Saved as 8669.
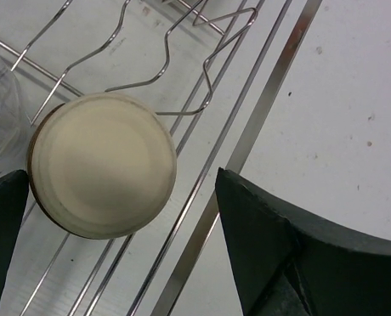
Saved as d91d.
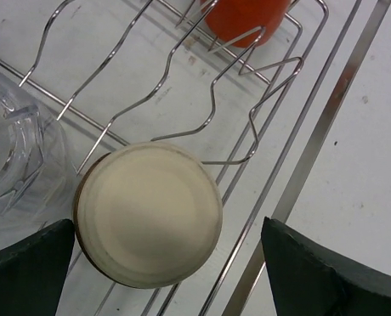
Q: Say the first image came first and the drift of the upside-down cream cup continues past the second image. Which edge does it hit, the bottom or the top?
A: the bottom
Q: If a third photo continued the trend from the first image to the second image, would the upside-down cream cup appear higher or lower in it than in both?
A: lower
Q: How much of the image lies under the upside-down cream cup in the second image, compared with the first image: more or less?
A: less
